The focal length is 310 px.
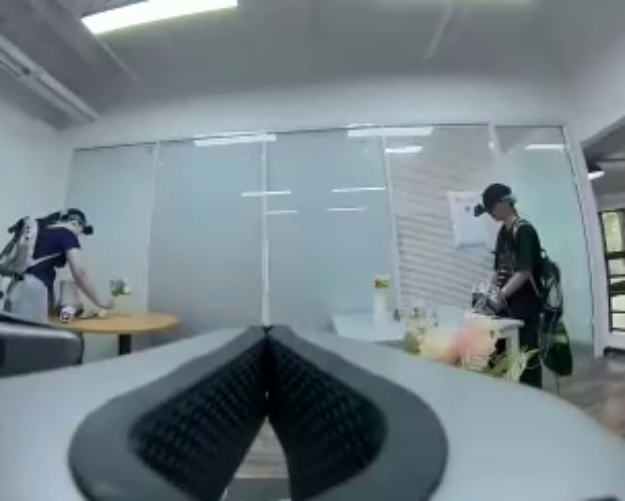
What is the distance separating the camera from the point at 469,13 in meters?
2.344

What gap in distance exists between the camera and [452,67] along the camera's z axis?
274.8 centimetres

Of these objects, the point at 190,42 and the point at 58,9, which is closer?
the point at 58,9

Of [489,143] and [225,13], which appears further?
[489,143]

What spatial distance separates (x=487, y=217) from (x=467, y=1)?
2040 millimetres

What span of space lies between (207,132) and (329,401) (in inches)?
121.18

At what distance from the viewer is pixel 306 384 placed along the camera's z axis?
0.091 m

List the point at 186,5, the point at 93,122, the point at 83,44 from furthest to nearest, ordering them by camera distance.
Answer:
the point at 93,122, the point at 83,44, the point at 186,5

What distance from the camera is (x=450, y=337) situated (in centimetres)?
32.8

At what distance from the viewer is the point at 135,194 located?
8.876 ft

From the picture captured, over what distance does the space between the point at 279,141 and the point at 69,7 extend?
2209 mm

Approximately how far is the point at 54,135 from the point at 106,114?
0.694 m

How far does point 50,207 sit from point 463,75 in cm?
466.5

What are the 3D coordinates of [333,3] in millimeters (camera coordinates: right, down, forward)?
(260, -2311, 2357)

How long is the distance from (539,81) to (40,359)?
414.9cm

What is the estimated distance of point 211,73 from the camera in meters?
2.774

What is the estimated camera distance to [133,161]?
2734 millimetres

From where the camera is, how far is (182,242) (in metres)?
2.678

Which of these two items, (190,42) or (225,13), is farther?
(190,42)

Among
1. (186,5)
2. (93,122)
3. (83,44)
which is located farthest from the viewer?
(93,122)

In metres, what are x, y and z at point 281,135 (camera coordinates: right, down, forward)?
(-0.278, -1.070, 2.735)

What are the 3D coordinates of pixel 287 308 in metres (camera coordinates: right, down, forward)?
(-0.203, 0.489, 2.650)

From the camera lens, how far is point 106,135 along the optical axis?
108.29 inches
